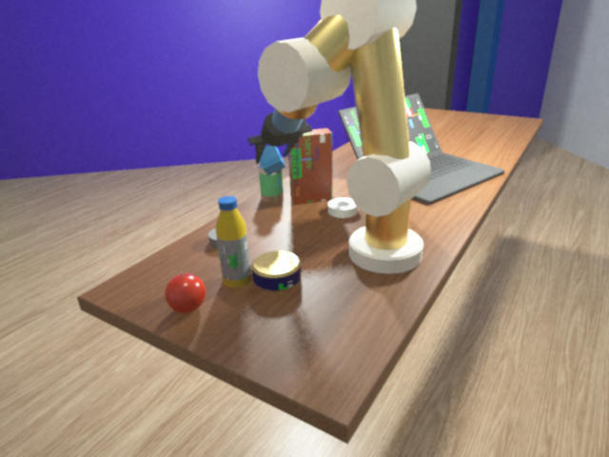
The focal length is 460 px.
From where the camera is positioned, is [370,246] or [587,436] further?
[587,436]

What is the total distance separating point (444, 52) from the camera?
7.772 feet

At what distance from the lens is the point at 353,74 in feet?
2.35

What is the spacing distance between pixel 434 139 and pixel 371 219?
0.66 metres

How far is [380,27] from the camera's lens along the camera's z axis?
25.56 inches

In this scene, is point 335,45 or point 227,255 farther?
point 227,255

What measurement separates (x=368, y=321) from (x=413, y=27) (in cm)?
214.4

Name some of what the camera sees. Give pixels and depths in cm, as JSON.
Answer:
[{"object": "box", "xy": [311, 168], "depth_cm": 104.7}, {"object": "can", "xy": [276, 270], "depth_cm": 75.9}, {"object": "bottle", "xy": [232, 244], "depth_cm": 74.2}]

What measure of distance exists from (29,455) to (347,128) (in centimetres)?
130.1

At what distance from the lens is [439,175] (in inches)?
46.49

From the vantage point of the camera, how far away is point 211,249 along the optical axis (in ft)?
2.96

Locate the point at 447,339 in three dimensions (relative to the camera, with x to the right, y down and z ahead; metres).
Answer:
(0.532, 0.412, 1.695)

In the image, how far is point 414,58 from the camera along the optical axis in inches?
96.97

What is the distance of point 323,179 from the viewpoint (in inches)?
41.99

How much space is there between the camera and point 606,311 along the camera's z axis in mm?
1805

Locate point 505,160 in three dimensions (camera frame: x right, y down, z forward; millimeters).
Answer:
(576, -195, 1305)

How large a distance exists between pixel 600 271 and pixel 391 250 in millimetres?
1730

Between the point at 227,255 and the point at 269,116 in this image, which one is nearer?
the point at 227,255
